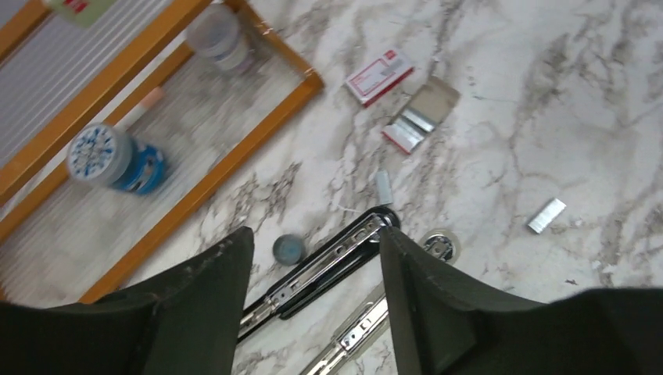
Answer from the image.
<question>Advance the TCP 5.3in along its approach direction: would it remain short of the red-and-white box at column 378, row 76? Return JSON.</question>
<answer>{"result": true}</answer>
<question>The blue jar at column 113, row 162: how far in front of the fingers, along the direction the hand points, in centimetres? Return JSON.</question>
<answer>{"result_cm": 15.9}</answer>
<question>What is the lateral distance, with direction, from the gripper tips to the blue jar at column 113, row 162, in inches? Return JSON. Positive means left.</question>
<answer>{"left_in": 8.4}</answer>
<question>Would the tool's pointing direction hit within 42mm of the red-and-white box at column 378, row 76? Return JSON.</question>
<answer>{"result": false}</answer>
